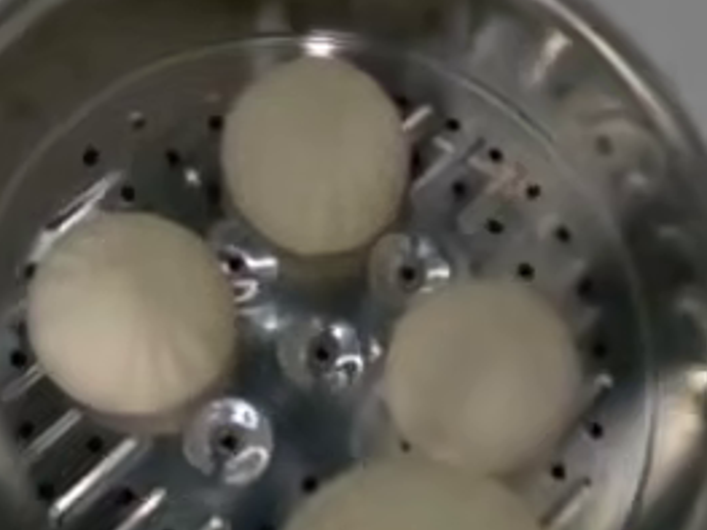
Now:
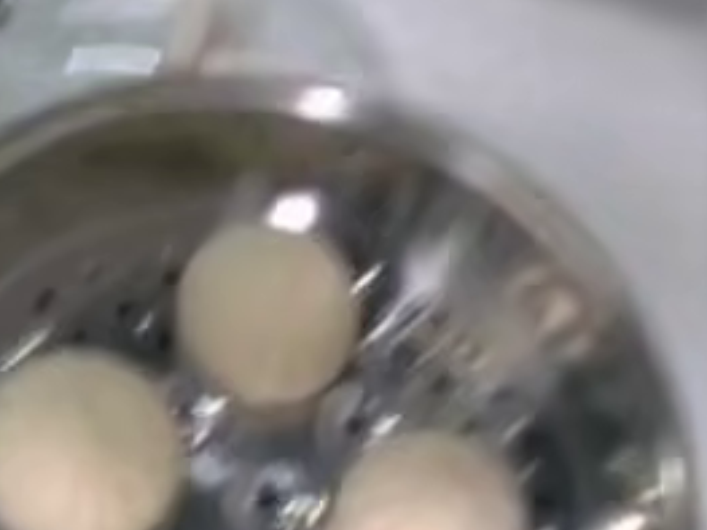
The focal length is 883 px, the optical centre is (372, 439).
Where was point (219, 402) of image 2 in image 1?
[269, 256]
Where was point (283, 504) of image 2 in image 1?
[337, 356]
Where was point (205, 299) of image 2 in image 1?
[251, 147]
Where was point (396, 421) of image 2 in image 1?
[450, 268]
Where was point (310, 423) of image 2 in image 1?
[362, 273]
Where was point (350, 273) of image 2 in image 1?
[401, 109]
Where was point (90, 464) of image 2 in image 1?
[142, 327]
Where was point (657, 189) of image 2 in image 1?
out of view
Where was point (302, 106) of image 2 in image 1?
out of view
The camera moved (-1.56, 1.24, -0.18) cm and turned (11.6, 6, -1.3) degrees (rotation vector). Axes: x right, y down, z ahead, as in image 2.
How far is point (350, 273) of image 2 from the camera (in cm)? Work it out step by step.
In image 1: (401, 109)
Lens distortion: small
Without the rotation = (401, 109) rotated by (-11.6, -6, 1.3) degrees = (314, 300)
Parallax in x = 314 - 350 = -36 px
Pixels from centre = 314 - 372 = -58 px
Depth = (focal length · move right - pixels from centre · move ahead) / parallax = (883 · (-1.56) - (-58) · (-0.18)) / (-36) = (-1377.48 - 10.44) / (-36) = -1387.92 / (-36) = 38.6 cm
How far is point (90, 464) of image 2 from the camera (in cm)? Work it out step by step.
In image 1: (142, 327)
Lens distortion: small
Without the rotation = (142, 327) rotated by (-11.6, -6, 1.3) degrees = (42, 499)
Parallax in x = 42 - 90 = -48 px
Pixels from centre = 42 - 372 = -330 px
Depth = (focal length · move right - pixels from centre · move ahead) / parallax = (883 · (-1.56) - (-330) · (-0.18)) / (-48) = (-1377.48 - 59.4) / (-48) = -1436.88 / (-48) = 29.9 cm
